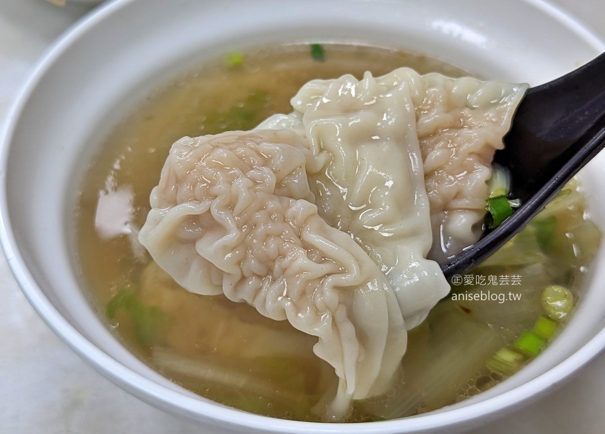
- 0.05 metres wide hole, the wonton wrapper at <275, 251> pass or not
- yes
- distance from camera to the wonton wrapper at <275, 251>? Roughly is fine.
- around 14 centimetres
